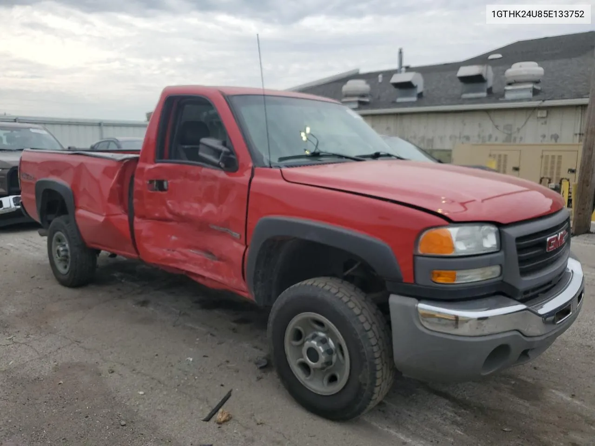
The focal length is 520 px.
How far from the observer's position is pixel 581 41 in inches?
830

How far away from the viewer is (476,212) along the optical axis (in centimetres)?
264

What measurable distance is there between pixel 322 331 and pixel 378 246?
649mm

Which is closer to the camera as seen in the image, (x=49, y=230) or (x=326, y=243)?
(x=326, y=243)

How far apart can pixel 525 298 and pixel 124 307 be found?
3.63 metres

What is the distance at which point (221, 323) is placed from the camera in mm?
4590

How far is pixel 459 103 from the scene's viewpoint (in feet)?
55.9

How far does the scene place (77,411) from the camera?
10.3 ft

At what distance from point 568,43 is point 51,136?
20.4 m

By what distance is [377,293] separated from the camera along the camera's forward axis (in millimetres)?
3240

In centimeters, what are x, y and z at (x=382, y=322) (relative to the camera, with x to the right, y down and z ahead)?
(47, 54, 286)

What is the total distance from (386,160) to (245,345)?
70.8 inches

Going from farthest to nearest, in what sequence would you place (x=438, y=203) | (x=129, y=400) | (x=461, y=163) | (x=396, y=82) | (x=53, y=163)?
(x=396, y=82) → (x=461, y=163) → (x=53, y=163) → (x=129, y=400) → (x=438, y=203)

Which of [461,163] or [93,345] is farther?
[461,163]

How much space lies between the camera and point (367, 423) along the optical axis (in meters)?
3.06

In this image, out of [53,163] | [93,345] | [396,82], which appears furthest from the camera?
[396,82]

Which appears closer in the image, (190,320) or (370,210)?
(370,210)

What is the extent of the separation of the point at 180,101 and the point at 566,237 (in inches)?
118

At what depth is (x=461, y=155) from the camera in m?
13.0

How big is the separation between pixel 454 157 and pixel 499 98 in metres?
4.70

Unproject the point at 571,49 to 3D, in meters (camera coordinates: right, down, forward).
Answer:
(10.63, -6.75, 20.34)

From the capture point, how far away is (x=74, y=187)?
522 cm

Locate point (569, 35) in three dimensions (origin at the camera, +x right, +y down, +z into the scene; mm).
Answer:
(11695, -8059, 22500)
